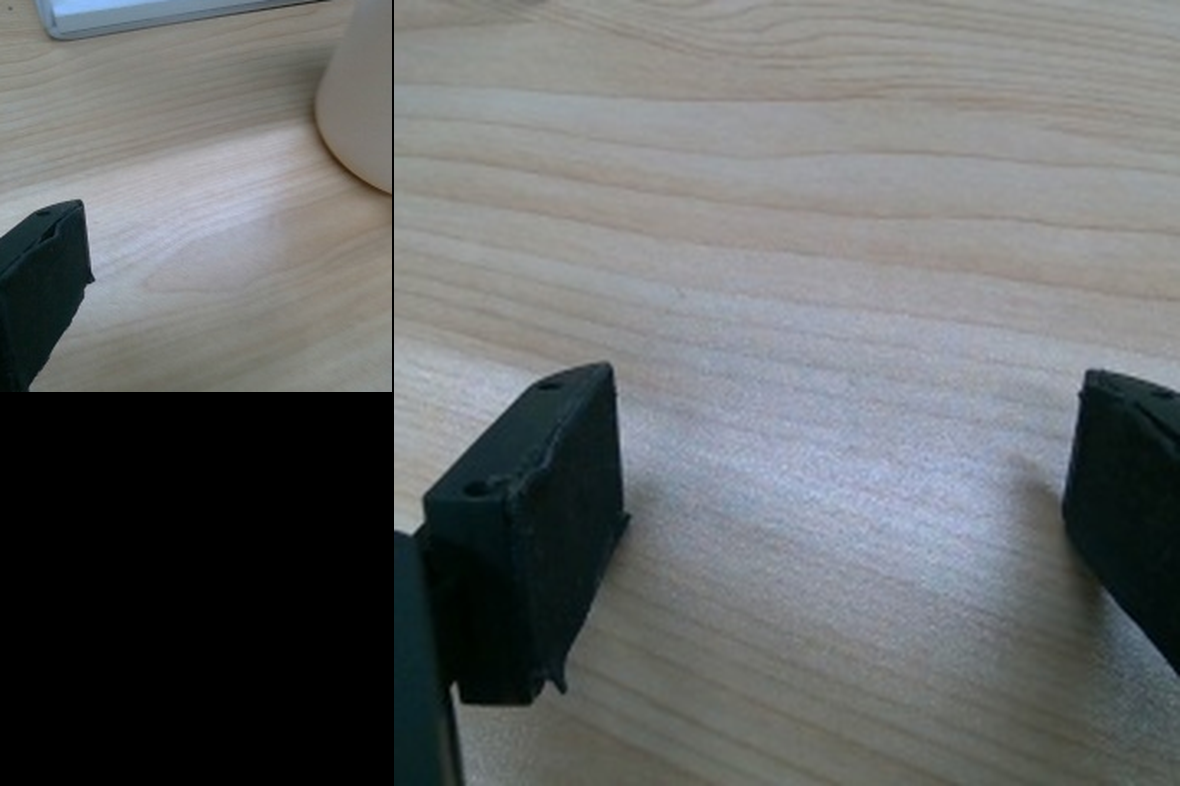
The distance from the surface at <360, 14> to the surface at <317, 361> is 12.3 centimeters.
The distance from the camera to the surface at <304, 81> comes out to 19.1 centimeters.
The surface at <293, 174> has a depth from the camera of 15.9 centimeters.
From the lens, the surface at <134, 145> is about 16.1 centimeters away.
Judging by eye, the surface at <227, 289> is 13.0 centimeters from the camera.
From where the picture was taken, the surface at <317, 361> is about 11.9 centimeters away.
The camera sees the surface at <250, 344> at a depth of 12.1 centimeters.
The z-distance from the camera to the surface at <360, 14> is 13.3 centimeters.
